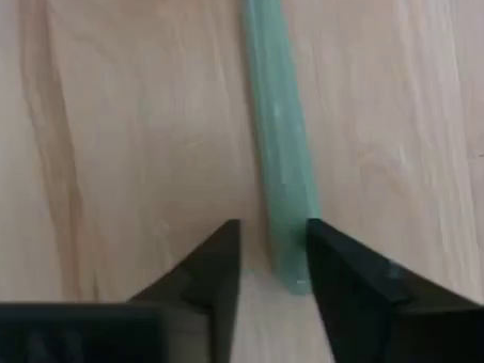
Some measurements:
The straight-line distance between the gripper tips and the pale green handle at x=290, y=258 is 14 millimeters.
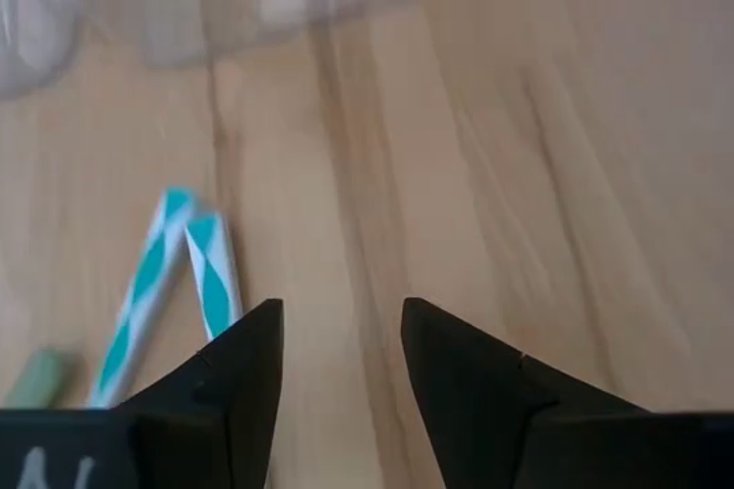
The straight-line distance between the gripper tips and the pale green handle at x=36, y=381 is 138 millimeters.
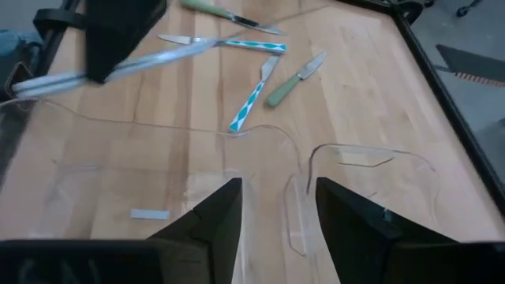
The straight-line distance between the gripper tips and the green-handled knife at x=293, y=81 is 370 millimeters.
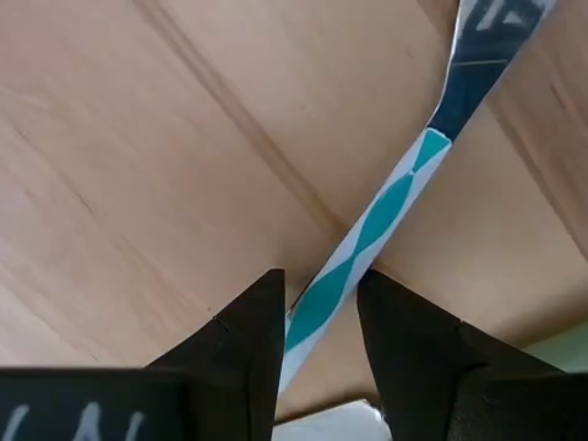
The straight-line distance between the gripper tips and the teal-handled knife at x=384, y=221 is 30 millimeters.
